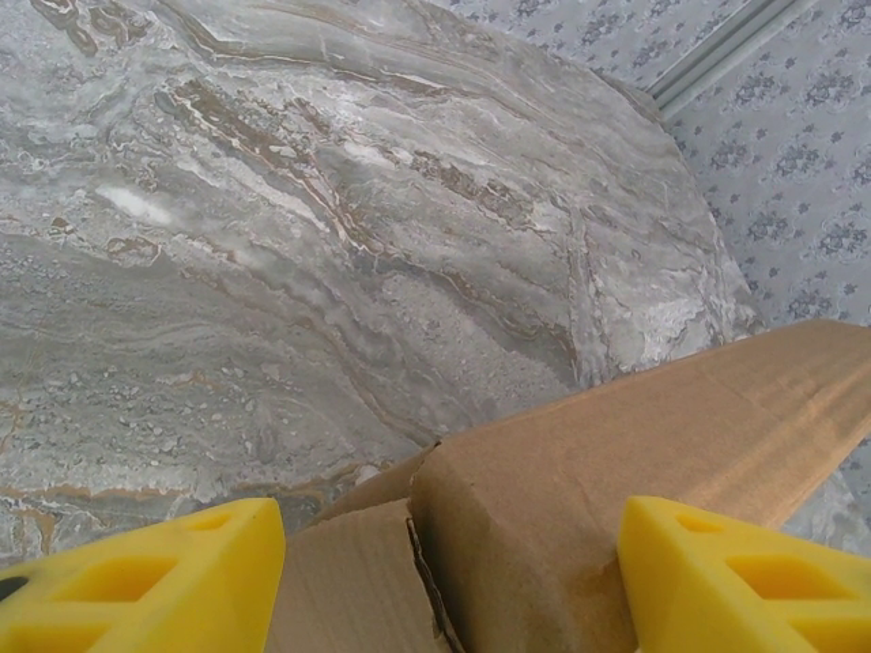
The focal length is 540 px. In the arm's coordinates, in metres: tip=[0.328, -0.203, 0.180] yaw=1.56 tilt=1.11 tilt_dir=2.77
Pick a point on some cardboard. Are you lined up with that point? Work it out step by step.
Cardboard: pixel (732, 429)
Spot straight below the gripper: (404, 541)
Gap right in the picture ≈ 0.097 m
Gap up in the picture ≈ 0.036 m
Picture right, in the arm's axes = (cos(yaw), sin(yaw)) = (cos(1.56), sin(1.56)) = (0.011, 1.000)
Picture up, in the arm's axes = (-sin(yaw), cos(yaw)) = (-1.000, 0.011)
Move = gap right × picture right + gap up × picture up = 0.097 × (0.011, 1.000) + 0.036 × (-1.000, 0.011) = (-0.035, 0.097) m
Target = tip + move = (0.328, -0.203) + (-0.035, 0.097) = (0.293, -0.106) m
Distance to move = √((-0.035)² + 0.097²) = 0.103 m
Lined up (within 0.02 m)? 0.103 ≥ 0.02, so no
